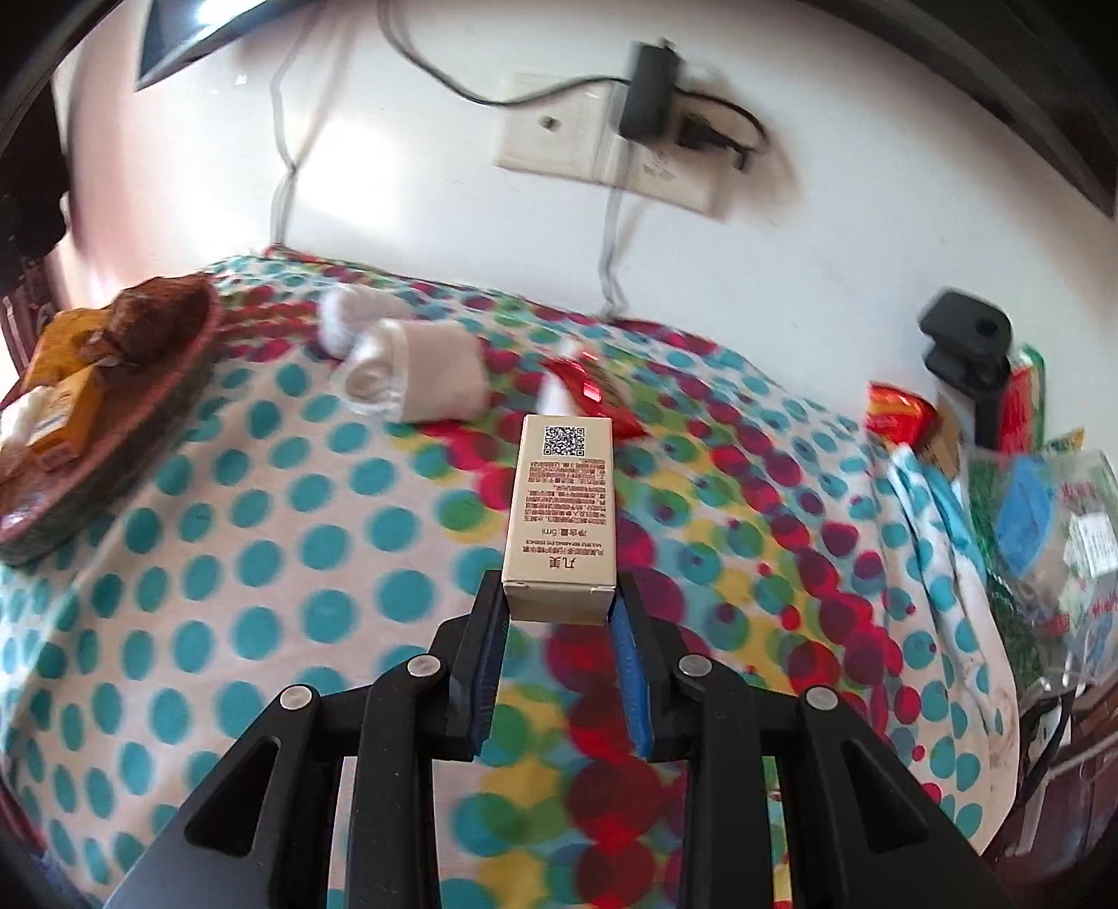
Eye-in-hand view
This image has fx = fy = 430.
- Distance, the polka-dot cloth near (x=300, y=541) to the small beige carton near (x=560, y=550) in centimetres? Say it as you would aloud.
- Thirteen centimetres.
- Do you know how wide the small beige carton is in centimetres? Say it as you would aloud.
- Three centimetres.
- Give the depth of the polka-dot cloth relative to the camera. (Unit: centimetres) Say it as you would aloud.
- Seventeen centimetres.
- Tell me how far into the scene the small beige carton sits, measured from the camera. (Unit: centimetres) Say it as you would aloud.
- Eleven centimetres.
